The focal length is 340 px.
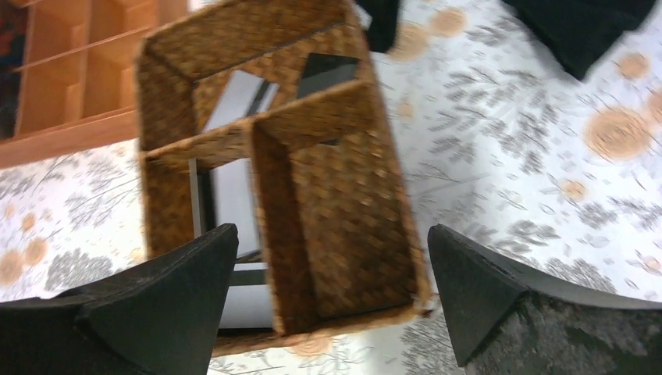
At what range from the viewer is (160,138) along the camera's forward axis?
0.942 ft

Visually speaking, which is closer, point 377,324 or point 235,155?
point 377,324

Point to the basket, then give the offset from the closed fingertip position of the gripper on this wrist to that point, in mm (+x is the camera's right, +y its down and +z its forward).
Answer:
[336,196], offset (2, -14, 142)

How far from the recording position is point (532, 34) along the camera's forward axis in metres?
0.277

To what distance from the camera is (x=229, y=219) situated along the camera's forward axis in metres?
0.292

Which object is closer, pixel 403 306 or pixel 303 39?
pixel 403 306

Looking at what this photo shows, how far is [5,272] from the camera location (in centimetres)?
38.2

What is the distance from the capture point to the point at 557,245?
24.2cm

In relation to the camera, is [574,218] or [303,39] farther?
[303,39]

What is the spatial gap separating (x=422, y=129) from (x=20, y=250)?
46.1 centimetres

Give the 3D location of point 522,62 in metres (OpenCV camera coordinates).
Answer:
(0.154, -0.105, 0.274)

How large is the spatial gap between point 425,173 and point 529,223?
8.5 centimetres

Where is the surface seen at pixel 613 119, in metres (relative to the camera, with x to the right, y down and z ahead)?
(0.208, -0.053, 0.248)

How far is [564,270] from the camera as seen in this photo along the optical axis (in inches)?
9.37

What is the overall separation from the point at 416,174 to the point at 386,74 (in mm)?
96

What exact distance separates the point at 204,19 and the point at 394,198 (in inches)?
8.53

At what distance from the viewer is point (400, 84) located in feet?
0.976

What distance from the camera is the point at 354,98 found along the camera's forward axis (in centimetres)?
23.8
